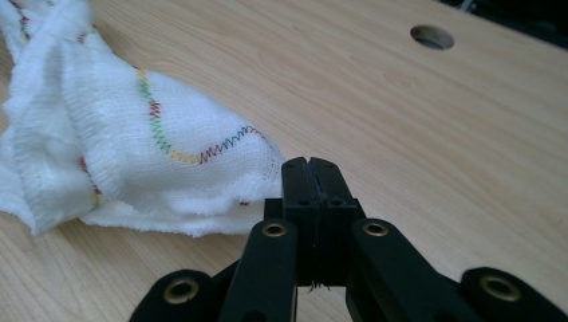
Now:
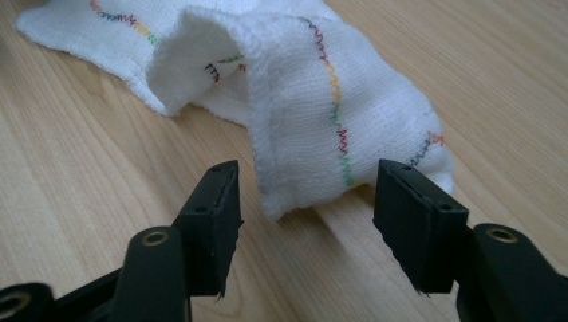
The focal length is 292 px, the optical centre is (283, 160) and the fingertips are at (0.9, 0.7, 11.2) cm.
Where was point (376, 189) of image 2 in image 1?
[248, 297]
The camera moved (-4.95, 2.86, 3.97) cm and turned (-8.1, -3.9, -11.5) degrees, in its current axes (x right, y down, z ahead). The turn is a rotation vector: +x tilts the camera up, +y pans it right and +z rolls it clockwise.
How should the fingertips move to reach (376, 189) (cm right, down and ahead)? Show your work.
Same point in image 1: (248, 297)
Lens distortion: small
With the camera's turn undone = (248, 297) rotated by (8.1, 3.9, 11.5) degrees = (248, 242)
Shift in x = 248 - 376 = -128 px
Pixels from centre = 248 - 283 = -35 px
Depth = (focal length * move right - pixels from centre * move ahead) / shift = (292 * (-4.95) - (-35) * 3.97) / (-128) = (-1445.4 - (-138.95)) / (-128) = -1306.45 / (-128) = 10.2 cm
Right of the camera = (x - centre x) * depth / focal length = (376 - 283) * 10.2 / 292 = 3.2 cm
Down from the camera = (y - centre y) * depth / focal length = (189 - 160) * 10.2 / 292 = 1.0 cm
Offset = (right, down, depth) - fingertips = (3.2, 1.0, 10.2) - (0.9, 0.7, 11.2) = (2.3, 0.3, -1.0) cm
Would closing now pinch that exact spot? maybe
